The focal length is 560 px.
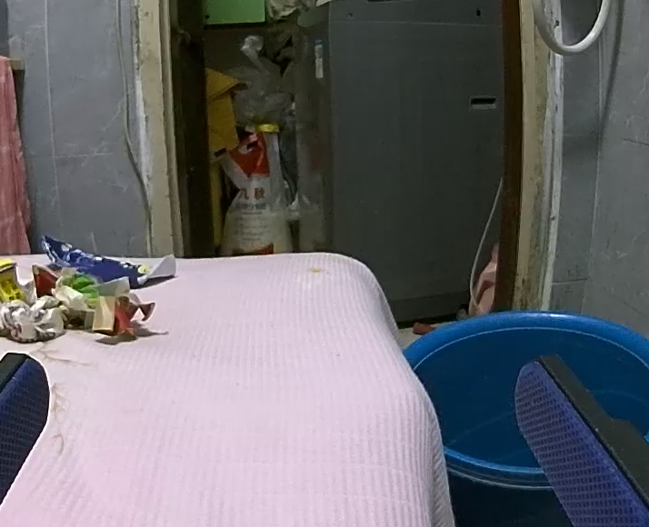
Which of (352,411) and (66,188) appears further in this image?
(66,188)

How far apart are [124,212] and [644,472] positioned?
37.52 inches

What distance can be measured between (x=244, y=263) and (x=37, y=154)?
0.571 metres

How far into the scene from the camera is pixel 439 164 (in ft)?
4.478

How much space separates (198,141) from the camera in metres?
1.734

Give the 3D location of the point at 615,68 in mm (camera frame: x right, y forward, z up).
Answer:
(552, 896, 343)

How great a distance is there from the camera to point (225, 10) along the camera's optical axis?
1853 mm

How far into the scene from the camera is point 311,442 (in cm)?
27.0

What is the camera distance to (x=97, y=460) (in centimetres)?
24.1

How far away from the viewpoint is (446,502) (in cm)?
28.3

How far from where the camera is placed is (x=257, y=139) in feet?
6.054

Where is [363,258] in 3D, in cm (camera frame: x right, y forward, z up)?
(9.8, 141.7, 1.2)

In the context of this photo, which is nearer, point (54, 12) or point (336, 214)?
point (54, 12)

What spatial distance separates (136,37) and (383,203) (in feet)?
2.415

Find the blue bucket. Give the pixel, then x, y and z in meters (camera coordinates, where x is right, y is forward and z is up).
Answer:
[482,401], at (0.179, 0.607, -0.158)

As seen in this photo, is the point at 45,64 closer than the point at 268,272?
No

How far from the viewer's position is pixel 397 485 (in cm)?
25.9

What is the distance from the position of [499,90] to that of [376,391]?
1222mm
